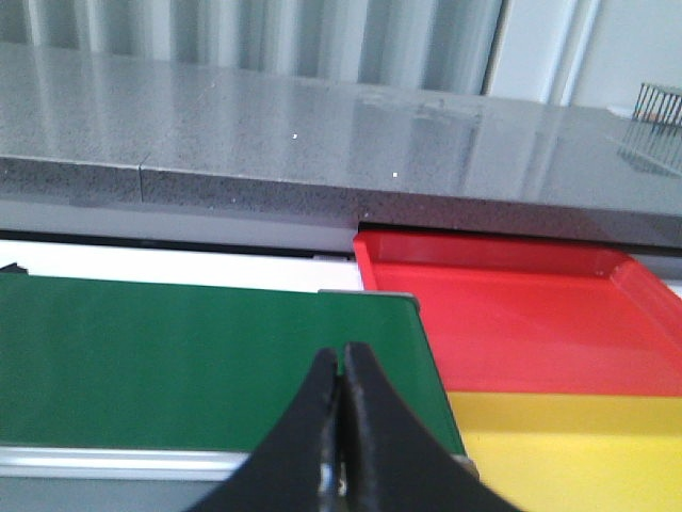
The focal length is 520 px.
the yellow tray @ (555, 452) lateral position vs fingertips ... Right 14.9 cm
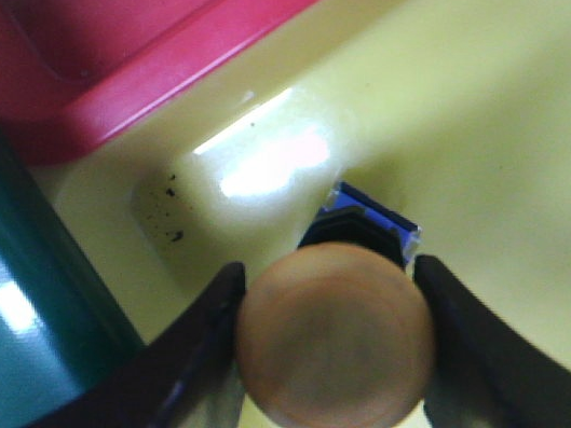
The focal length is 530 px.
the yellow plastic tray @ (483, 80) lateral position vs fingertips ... Right 4.7 cm
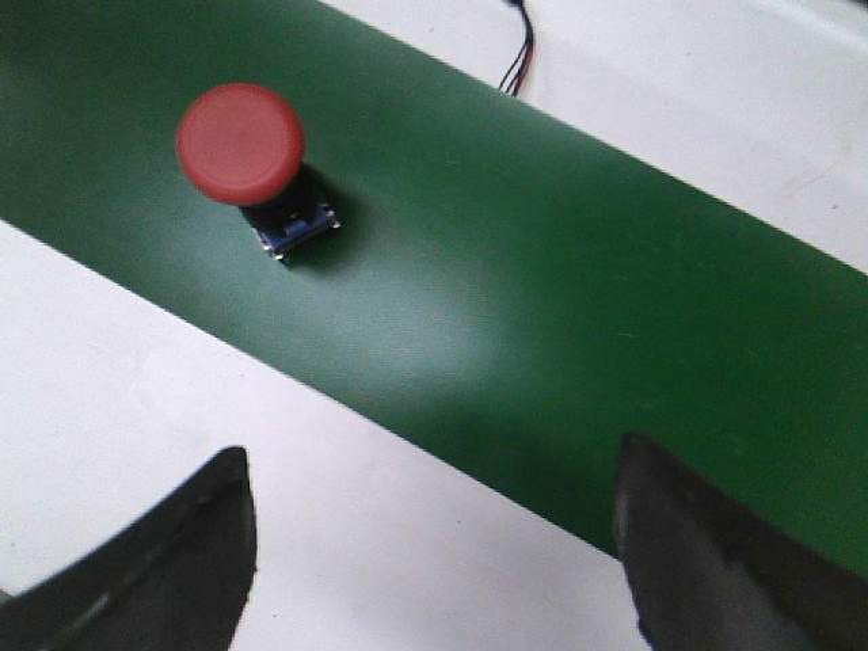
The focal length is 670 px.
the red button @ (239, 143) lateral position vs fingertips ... Left 5.7 cm
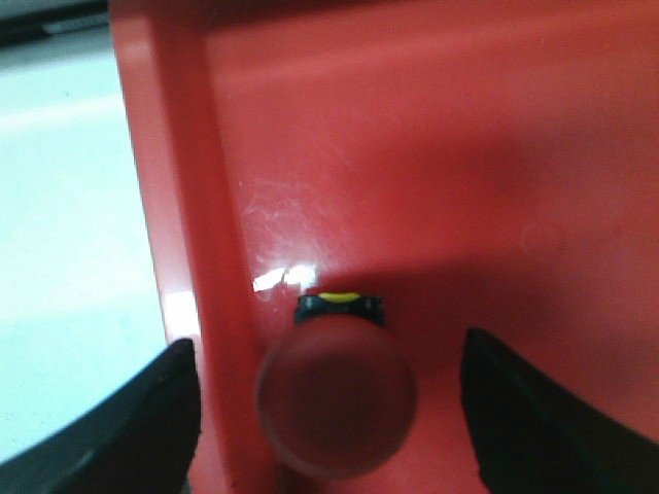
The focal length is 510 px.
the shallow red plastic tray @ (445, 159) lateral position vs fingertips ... Right 4.1 cm
